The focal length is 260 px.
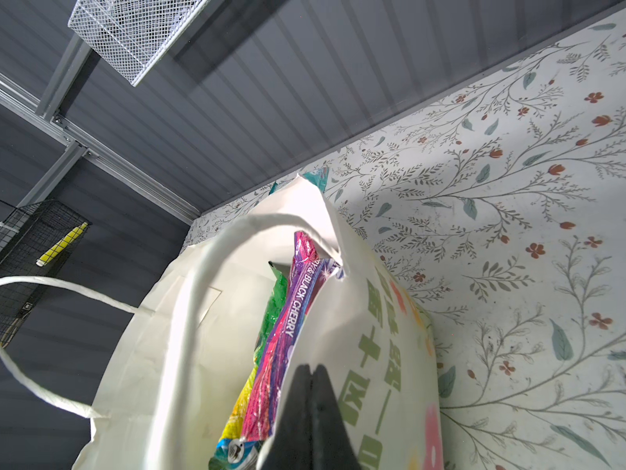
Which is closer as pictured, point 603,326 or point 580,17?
point 603,326

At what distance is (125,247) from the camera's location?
0.795 meters

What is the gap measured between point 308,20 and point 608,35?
0.437 meters

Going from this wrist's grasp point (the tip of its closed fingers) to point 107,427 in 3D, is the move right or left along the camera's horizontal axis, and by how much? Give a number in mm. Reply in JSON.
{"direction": "left", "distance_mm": 144}

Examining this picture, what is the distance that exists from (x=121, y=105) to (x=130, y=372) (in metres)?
0.689

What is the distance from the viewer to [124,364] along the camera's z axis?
209 mm

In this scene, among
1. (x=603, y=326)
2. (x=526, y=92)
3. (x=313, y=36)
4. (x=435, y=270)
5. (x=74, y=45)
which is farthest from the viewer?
(x=74, y=45)

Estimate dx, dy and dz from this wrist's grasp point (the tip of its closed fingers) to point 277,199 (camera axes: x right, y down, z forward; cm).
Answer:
(-2.3, -7.1, 8.4)

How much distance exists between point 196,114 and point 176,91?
5.9 cm

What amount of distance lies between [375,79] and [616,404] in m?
0.538

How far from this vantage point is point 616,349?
0.749 ft

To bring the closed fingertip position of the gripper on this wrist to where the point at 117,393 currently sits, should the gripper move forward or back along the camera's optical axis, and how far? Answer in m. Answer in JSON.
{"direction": "forward", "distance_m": 0.104}

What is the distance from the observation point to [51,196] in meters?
0.673

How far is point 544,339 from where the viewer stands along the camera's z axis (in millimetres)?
257

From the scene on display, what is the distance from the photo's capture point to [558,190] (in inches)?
12.14

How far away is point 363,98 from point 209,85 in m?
0.343

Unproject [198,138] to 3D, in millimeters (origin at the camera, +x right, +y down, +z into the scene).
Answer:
(-310, -245, 705)

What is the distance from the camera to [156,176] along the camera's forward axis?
85.7 centimetres

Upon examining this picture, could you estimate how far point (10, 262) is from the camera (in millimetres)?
589

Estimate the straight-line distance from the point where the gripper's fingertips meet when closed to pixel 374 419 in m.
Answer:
0.041

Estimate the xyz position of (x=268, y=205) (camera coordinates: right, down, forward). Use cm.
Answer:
(-3.2, -2.0, 18.7)

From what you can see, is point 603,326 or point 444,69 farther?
point 444,69

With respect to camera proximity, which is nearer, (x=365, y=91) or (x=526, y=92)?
(x=526, y=92)

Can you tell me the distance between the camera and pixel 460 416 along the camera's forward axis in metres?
0.268

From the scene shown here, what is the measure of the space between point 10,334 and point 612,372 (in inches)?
36.61

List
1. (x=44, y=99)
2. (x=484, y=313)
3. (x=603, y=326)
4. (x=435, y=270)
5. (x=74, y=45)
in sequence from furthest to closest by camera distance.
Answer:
(x=44, y=99), (x=74, y=45), (x=435, y=270), (x=484, y=313), (x=603, y=326)

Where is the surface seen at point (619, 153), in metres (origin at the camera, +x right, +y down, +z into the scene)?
(0.338, -0.084, 0.290)
